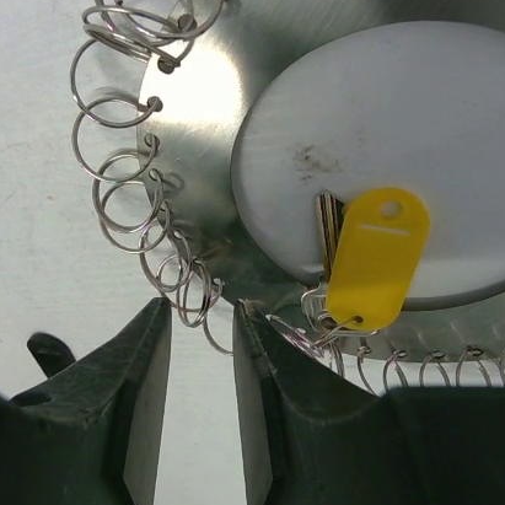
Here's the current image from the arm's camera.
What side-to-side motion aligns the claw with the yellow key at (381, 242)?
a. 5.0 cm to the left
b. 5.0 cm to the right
b.
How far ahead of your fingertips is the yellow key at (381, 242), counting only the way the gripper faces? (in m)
0.005 m
